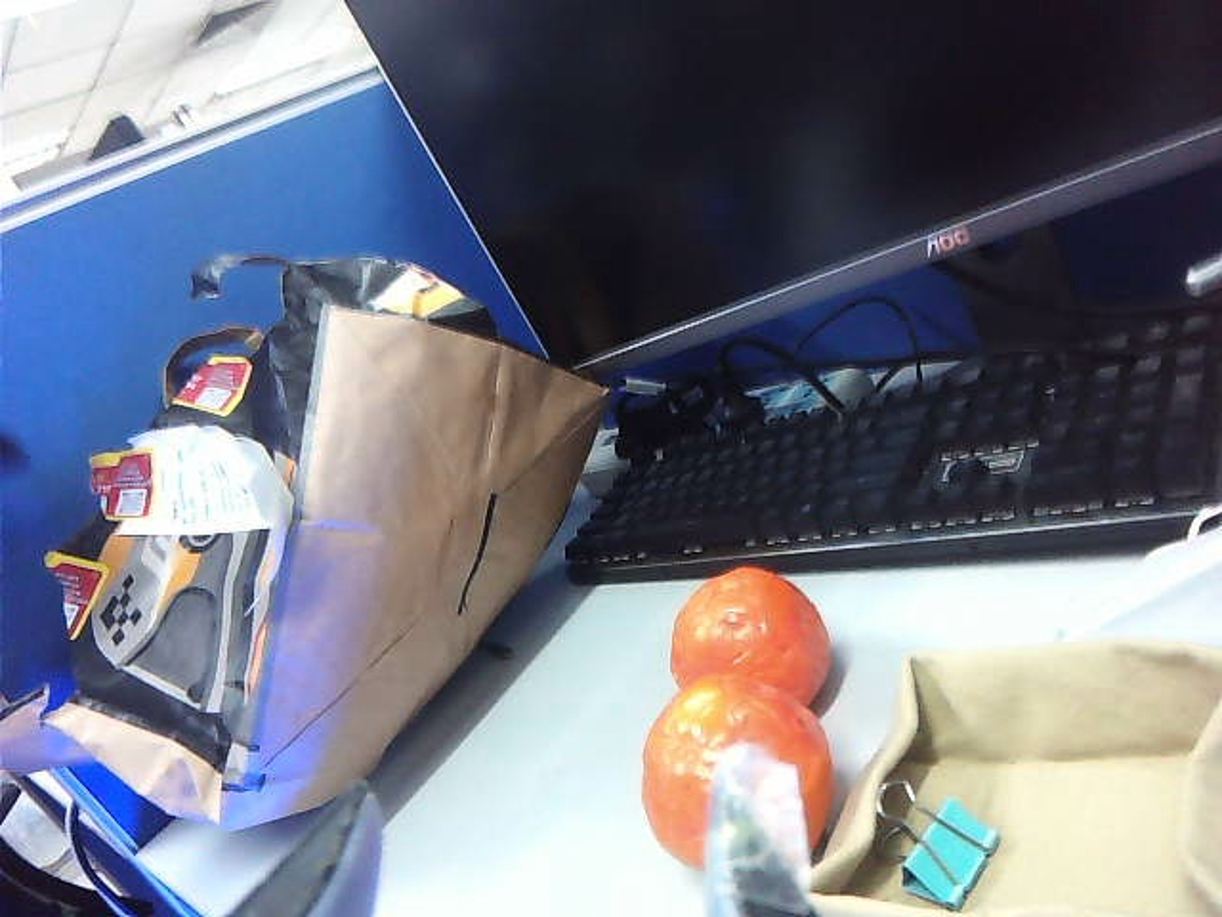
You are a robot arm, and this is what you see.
From the image, the width of the bag seen at (256,654) is estimated at 26.6 cm.
The estimated depth of the bag seen at (256,654) from the camera is 46.2 cm.
The distance of the teal binder clip seen at (944,868) from the fruit seen at (749,621) is about 12.9 cm.
Of the fruit seen at (749,621) and the teal binder clip seen at (944,868), the more remote from the camera is the fruit.
